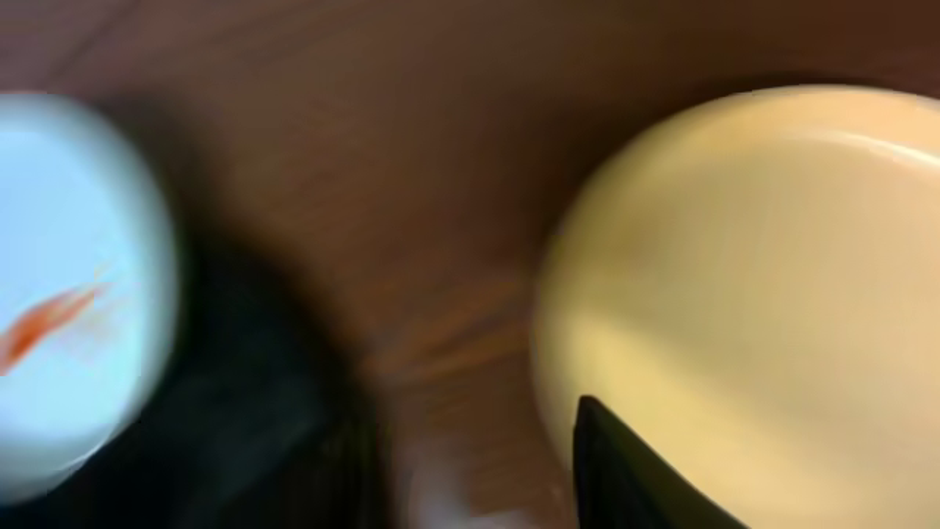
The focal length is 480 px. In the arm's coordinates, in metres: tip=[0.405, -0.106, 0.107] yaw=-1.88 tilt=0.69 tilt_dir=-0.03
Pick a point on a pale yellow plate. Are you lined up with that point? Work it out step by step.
Pale yellow plate: at (765, 279)
Where the gripper would land if lowered vertically: (525, 404)
Error right in the picture ≈ 0.098 m
Error up in the picture ≈ 0.050 m
Picture right, in the arm's axes = (cos(yaw), sin(yaw)) = (cos(-1.88), sin(-1.88)) = (-0.304, -0.953)
Picture up, in the arm's axes = (-sin(yaw), cos(yaw)) = (0.953, -0.304)
Move = error right * picture right + error up * picture up = 0.098 * (-0.304, -0.953) + 0.050 * (0.953, -0.304) = (0.018, -0.109) m
Goal = tip + move = (0.405, -0.106) + (0.018, -0.109) = (0.423, -0.215) m
Length of the move = sqrt(0.018^2 + (-0.109)^2) = 0.110 m
Lined up (within 0.02 m)? 0.110 >= 0.02, so no
